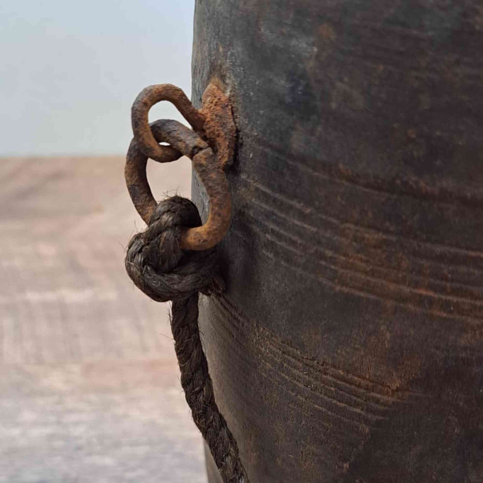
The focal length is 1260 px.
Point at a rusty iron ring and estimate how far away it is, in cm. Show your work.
Location: (203, 172)
Edge pixels: (149, 125), (222, 237)
Size in pixels = sqrt((222 - 149)**2 + (237 - 125)**2) = 134 px
Actual size ~ 4.9 cm
Depth = focal length * actual size / size in pixels = 1260 * 4.9 / 134 = 46.1 cm
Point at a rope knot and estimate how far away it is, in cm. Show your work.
Location: (169, 258)
Edge pixels: (159, 203), (182, 298)
Size in pixels = sqrt((182 - 159)**2 + (298 - 203)**2) = 98 px
Actual size ~ 3.7 cm
Depth = focal length * actual size / size in pixels = 1260 * 3.7 / 98 = 47.6 cm
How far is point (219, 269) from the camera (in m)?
0.50
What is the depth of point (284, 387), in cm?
47.9
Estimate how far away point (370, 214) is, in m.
0.43
